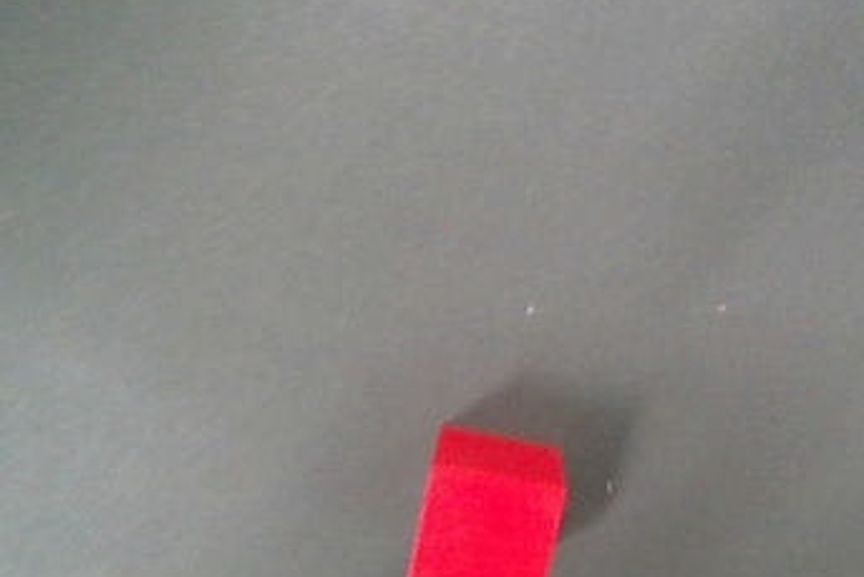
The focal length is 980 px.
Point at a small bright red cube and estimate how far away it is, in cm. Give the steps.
Position in the image: (494, 492)
Edges: (424, 508), (557, 536)
Size in pixels = sqrt((557 - 424)^2 + (536 - 508)^2) = 136 px
Actual size ≈ 3.4 cm
Distance from the camera = focal length * actual size / size in pixels = 980 * 3.4 / 136 = 24.5 cm
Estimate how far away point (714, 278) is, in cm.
27.3
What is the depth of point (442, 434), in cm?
27.1
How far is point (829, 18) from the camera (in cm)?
25.8
